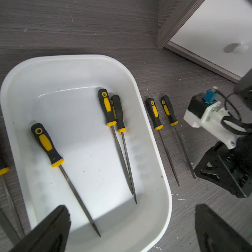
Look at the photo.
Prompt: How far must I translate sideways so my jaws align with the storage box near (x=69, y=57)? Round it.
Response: left 8 cm

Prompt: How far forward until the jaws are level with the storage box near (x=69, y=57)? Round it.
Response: 14 cm

